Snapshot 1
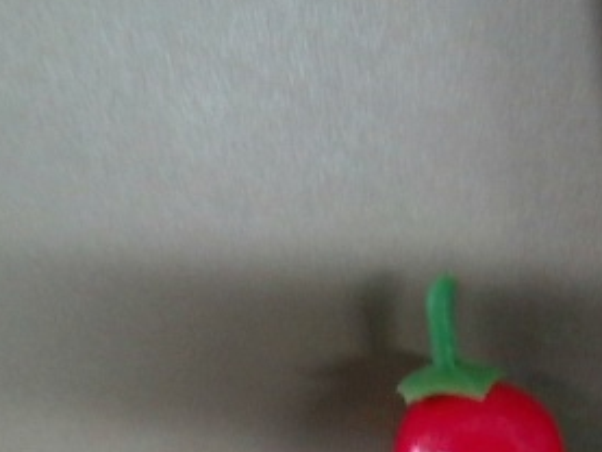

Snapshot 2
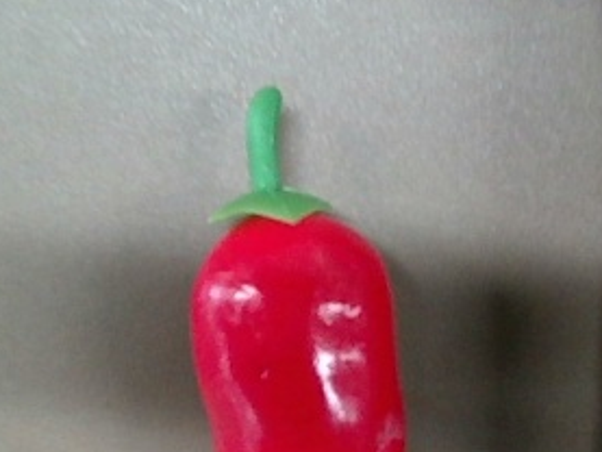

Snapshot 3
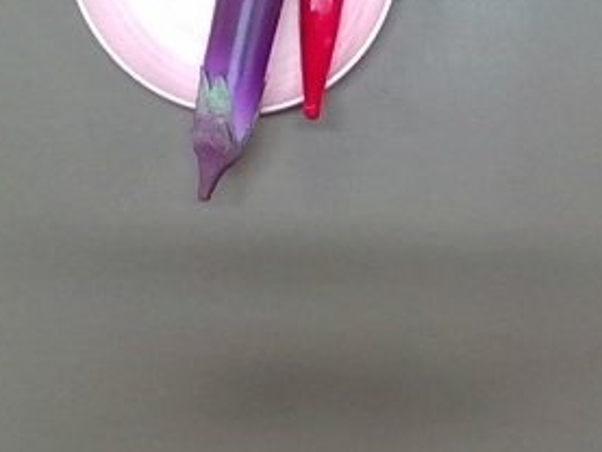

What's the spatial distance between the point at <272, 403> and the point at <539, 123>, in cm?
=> 25.8
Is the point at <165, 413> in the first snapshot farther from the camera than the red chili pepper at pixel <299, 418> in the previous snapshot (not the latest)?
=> yes
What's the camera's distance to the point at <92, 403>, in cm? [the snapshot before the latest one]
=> 15.1
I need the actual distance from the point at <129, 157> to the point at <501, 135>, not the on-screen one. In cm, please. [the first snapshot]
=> 7.1
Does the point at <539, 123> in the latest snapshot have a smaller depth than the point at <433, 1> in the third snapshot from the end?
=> no
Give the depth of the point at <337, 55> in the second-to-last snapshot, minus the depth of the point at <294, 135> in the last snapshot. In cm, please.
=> -40.3
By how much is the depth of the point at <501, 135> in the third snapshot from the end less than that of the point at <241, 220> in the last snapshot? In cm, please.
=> 39.8
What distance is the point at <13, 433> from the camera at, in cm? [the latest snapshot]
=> 59.4
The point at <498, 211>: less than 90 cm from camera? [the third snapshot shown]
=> yes
